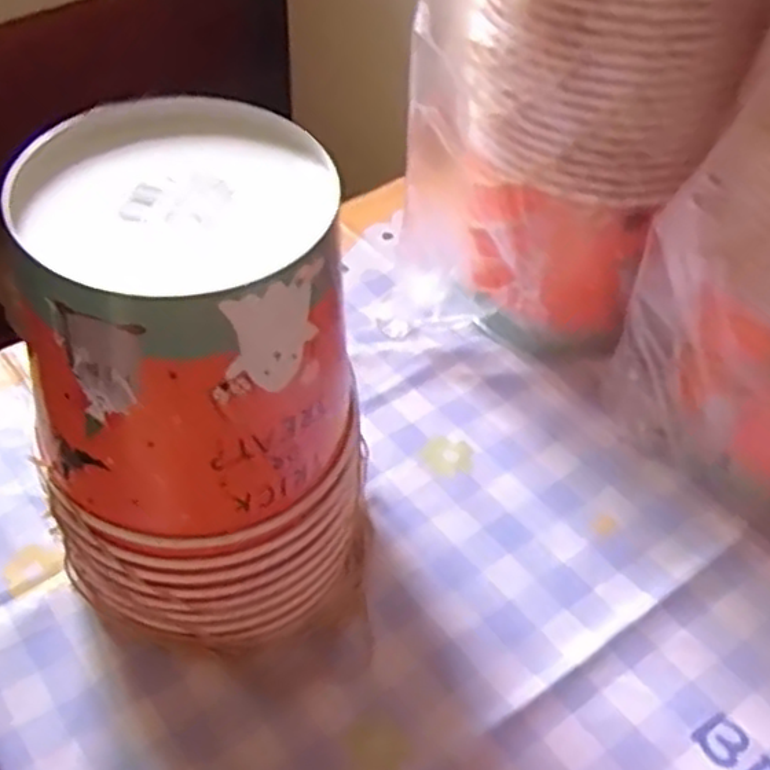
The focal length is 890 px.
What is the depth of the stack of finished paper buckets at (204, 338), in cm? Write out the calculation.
Endpoints: (166, 95), (218, 646)
Physical size ~ 26.3 cm
Size in the image = sqrt((218 - 166)**2 + (646 - 95)**2) = 553 px
Distance = focal length * physical size / size in the image = 890 * 26.3 / 553 = 42.3 cm
